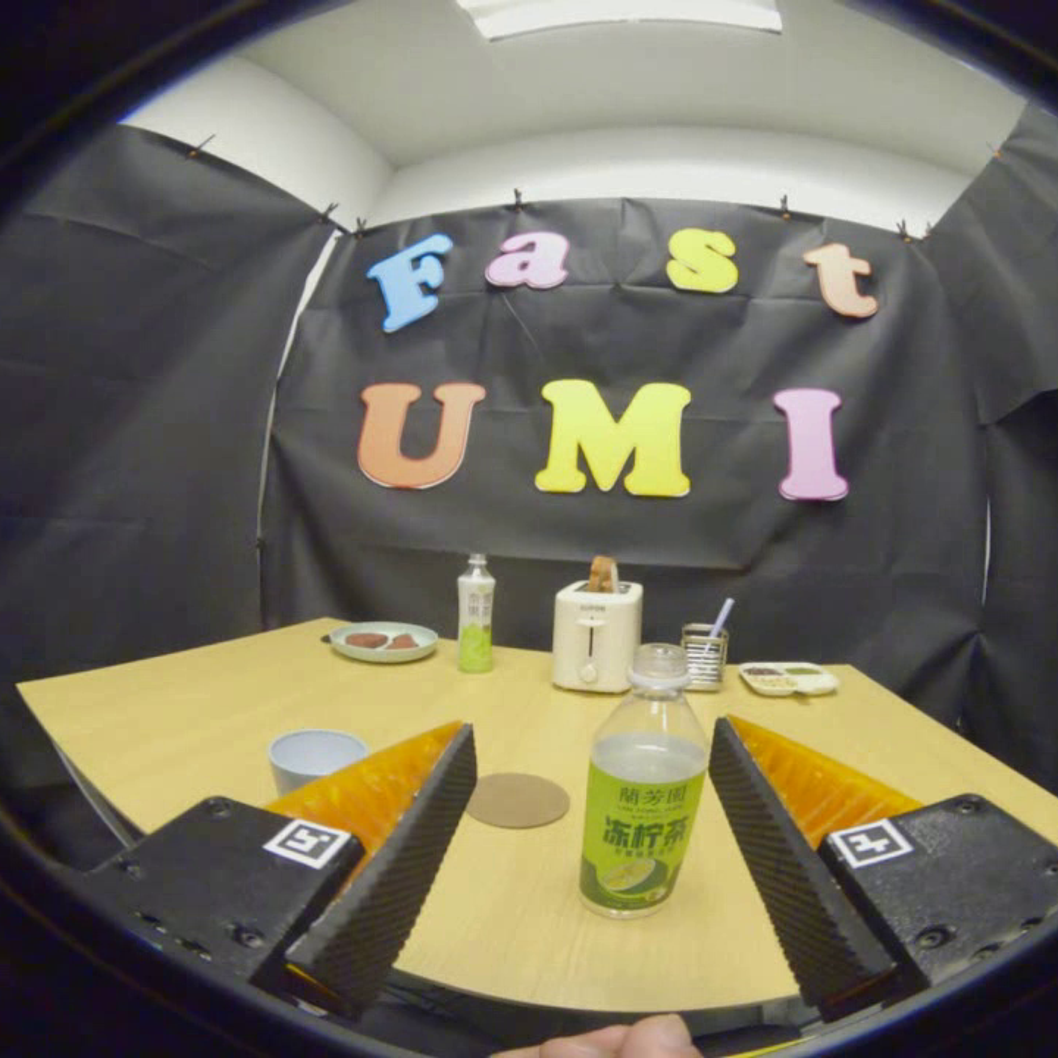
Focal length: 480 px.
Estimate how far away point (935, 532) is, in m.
0.822
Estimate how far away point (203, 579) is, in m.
0.844
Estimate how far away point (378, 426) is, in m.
1.020
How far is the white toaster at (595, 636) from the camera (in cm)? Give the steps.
Real size ~ 12.0 cm
Endpoints: (553, 634), (638, 638)
Apparent size = sqrt((638 - 553)**2 + (638 - 634)**2) = 85 px
Distance from the camera = focal length * real size / apparent size = 480 * 12.0 / 85 = 67.8 cm
